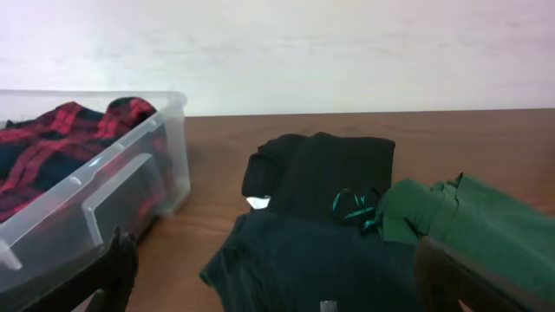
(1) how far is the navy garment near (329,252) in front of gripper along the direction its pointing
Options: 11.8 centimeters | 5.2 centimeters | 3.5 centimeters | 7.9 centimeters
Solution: 11.8 centimeters
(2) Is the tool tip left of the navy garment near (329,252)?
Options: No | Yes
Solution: Yes
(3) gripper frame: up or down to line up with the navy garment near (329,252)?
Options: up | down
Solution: down
